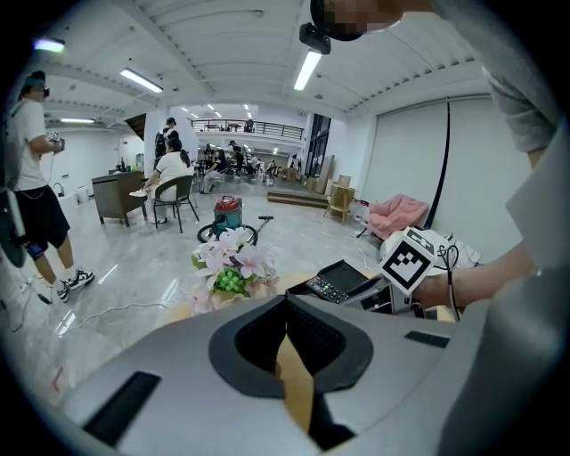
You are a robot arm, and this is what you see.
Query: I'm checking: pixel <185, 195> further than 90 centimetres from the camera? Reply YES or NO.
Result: YES
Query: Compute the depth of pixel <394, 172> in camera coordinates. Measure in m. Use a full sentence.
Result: From where the picture was taken, pixel <394, 172> is about 2.004 metres away.
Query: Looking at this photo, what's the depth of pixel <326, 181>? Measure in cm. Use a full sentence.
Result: Along the camera's viewing axis, pixel <326, 181> is 409.4 centimetres out.
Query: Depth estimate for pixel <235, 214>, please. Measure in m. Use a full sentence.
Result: Looking through the camera, pixel <235, 214> is about 1.421 metres away.
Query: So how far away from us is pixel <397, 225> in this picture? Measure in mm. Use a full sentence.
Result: From where the picture was taken, pixel <397, 225> is about 1430 millimetres away.
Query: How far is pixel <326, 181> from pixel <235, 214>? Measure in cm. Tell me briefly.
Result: Straight-line distance, pixel <326, 181> to pixel <235, 214>: 357.1 centimetres.
